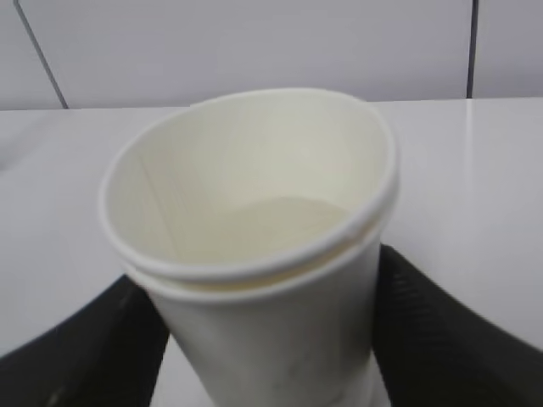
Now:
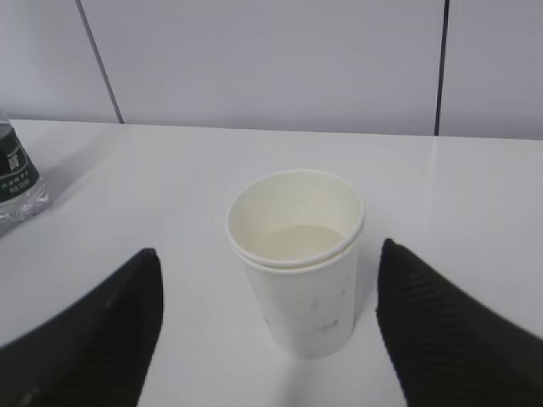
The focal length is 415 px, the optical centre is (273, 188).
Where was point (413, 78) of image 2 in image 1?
[435, 17]
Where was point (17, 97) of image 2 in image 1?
out of view
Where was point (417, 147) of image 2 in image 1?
[443, 115]
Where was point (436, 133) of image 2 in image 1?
[469, 96]
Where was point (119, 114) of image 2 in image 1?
[61, 98]
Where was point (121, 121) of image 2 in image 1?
[65, 107]
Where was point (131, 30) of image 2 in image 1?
out of view
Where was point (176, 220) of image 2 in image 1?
[96, 231]
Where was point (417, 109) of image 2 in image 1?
[440, 63]
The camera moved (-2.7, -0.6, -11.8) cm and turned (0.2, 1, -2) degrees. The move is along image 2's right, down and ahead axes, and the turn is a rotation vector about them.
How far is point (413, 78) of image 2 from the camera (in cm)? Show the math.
Match in image 1: (435, 17)
Lens distortion: small
With the camera's turn undone = (435, 17) rotated by (-0.2, -1, 2) degrees = (432, 25)
Parallax in y = 25 − 78 = -53 px
Pixels from centre = 25 − 188 = -163 px
Depth = (focal length × move down − pixels from centre × move ahead) / parallax = (415 × (-0.6) − (-163) × (-11.8)) / (-53) = (-249 − 1923.4) / (-53) = -2172.4 / (-53) = 41.0 cm
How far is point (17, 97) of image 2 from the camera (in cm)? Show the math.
Match in image 1: out of view, so can't triangulate
Depth ≈ 64.3 cm
